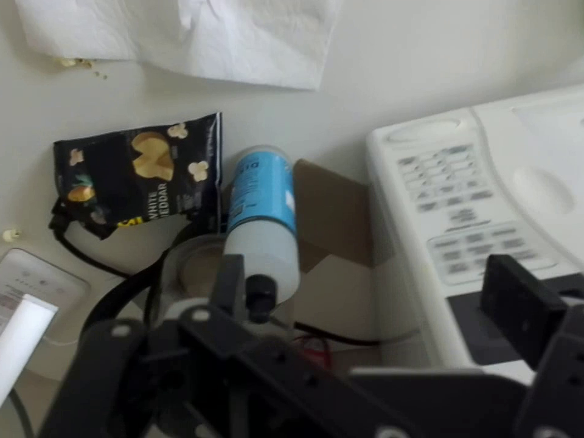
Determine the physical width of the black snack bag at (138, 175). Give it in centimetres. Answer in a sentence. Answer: The real-world width of the black snack bag at (138, 175) is close to 9.3 centimetres.
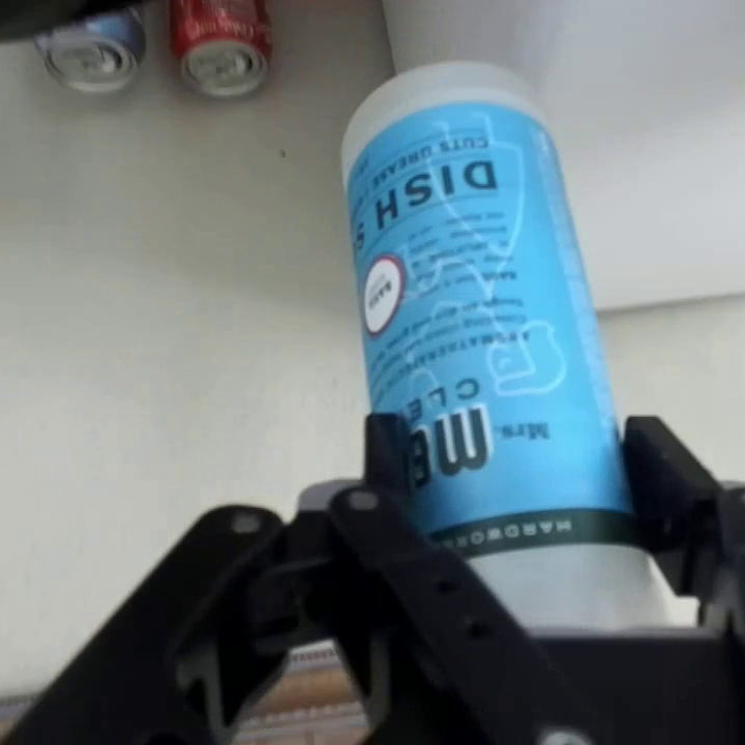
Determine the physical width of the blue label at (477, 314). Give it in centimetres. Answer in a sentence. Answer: The real-world width of the blue label at (477, 314) is close to 5.2 centimetres.
